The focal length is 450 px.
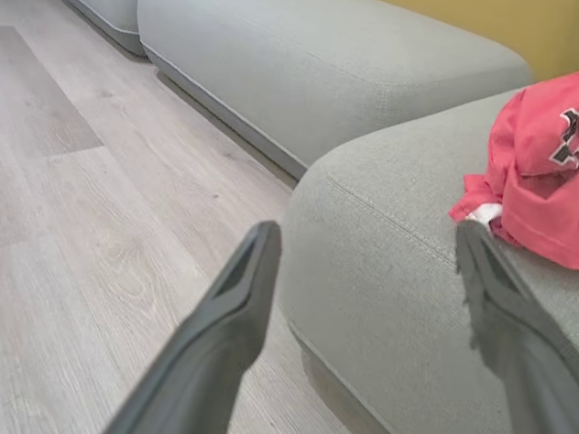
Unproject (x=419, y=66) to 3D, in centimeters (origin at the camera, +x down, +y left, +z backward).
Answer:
(-28.5, -24.1, -80.4)

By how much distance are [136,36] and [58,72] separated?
0.897ft

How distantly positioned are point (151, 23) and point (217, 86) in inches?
17.52

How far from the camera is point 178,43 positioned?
1326 mm

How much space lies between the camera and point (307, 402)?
64.6cm

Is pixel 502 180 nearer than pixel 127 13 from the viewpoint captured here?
Yes

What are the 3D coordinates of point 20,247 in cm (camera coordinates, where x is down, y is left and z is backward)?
(5.1, 46.8, -89.6)

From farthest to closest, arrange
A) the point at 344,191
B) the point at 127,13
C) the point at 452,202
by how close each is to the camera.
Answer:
the point at 127,13, the point at 344,191, the point at 452,202

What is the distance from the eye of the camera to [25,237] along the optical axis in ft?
3.008

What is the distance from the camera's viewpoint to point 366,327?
1.533 feet

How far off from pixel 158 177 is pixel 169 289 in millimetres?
372

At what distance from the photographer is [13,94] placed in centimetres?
143.1

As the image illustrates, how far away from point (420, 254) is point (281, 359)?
369mm

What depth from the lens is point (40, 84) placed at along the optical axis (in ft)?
4.918

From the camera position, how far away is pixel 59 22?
80.67 inches

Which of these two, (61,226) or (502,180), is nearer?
(502,180)

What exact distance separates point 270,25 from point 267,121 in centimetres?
21.2

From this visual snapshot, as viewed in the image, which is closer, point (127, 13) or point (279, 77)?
point (279, 77)

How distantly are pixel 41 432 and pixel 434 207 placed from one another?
549 mm

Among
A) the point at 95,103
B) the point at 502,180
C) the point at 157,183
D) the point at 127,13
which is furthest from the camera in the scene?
the point at 127,13

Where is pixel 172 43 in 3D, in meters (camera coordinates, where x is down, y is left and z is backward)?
(-0.508, 0.337, -1.359)

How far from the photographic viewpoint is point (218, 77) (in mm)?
1167

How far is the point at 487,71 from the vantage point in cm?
87.6
